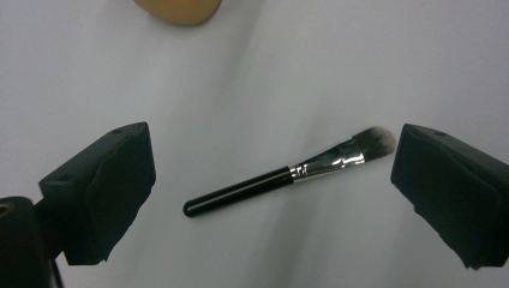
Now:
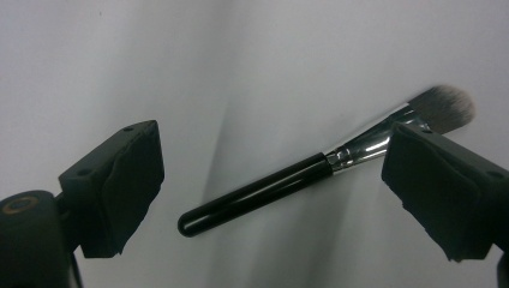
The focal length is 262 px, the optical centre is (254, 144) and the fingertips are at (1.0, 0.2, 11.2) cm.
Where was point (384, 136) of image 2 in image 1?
[332, 159]
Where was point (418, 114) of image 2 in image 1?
[356, 145]
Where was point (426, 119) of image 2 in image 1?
[363, 148]
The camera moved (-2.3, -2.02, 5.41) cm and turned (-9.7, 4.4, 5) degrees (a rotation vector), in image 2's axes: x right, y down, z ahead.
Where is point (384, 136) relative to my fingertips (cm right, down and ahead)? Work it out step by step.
Same point in image 1: (332, 159)
Lens distortion: small
Without the rotation = (332, 159) rotated by (9.7, -4.4, -5) degrees = (310, 109)
Disparity in x = 310 - 384 = -74 px
Pixels from centre = 310 - 254 = 56 px
Depth = (focal length · move right - pixels from centre · move ahead) / disparity = (262 · (-2.3) - 56 · 5.41) / (-74) = (-602.6 - 302.96) / (-74) = -905.56 / (-74) = 12.2 cm
Right of the camera = (x - centre x) · depth / focal length = (384 - 254) · 12.2 / 262 = 6.1 cm
Down from the camera = (y - centre y) · depth / focal length = (136 - 144) · 12.2 / 262 = -0.4 cm
Offset = (right, down, depth) - fingertips = (6.1, -0.4, 12.2) - (1.0, 0.2, 11.2) = (5.1, -0.6, 1.0) cm
Between the fingers? no
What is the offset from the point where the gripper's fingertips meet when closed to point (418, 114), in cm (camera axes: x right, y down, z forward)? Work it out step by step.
Same point in image 1: (356, 145)
Lens distortion: small
Without the rotation = (356, 145) rotated by (9.7, -4.4, -5) degrees = (333, 93)
Disparity in x = 333 - 418 = -85 px
Pixels from centre = 333 - 254 = 79 px
Depth = (focal length · move right - pixels from centre · move ahead) / disparity = (262 · (-2.3) - 79 · 5.41) / (-85) = (-602.6 - 427.39) / (-85) = -1029.99 / (-85) = 12.1 cm
Right of the camera = (x - centre x) · depth / focal length = (418 - 254) · 12.1 / 262 = 7.6 cm
Down from the camera = (y - centre y) · depth / focal length = (114 - 144) · 12.1 / 262 = -1.4 cm
Offset = (right, down, depth) - fingertips = (7.6, -1.4, 12.1) - (1.0, 0.2, 11.2) = (6.6, -1.6, 0.9) cm
Between the fingers? no
